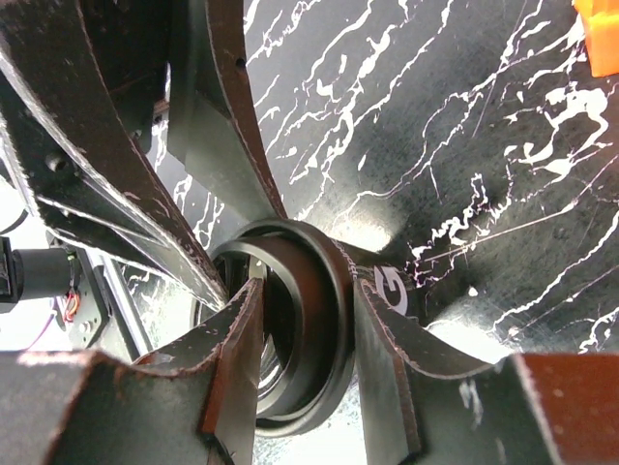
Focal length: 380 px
For this image, determine the depth of the spot at pixel (98, 364). (Unit: mm) Just the number.
=> 34
Which is at a greater distance from the camera, the spot at pixel (324, 433) or the spot at pixel (159, 146)?
=> spot at pixel (159, 146)
Please tell me the depth of the spot at pixel (309, 101) as seen from the camera. (Unit: mm) Just the number.
=> 268
